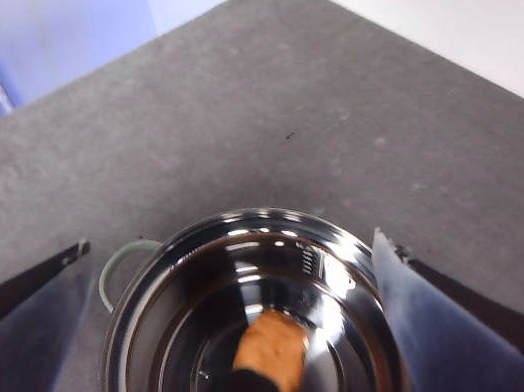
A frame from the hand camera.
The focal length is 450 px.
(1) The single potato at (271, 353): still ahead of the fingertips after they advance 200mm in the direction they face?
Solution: No.
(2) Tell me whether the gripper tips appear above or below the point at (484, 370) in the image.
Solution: Above.
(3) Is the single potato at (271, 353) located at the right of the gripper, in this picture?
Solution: Yes.
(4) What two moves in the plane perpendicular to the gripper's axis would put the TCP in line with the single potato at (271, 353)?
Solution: Right 28mm, then down 193mm.
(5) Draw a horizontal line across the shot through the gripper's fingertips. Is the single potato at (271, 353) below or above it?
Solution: Below.
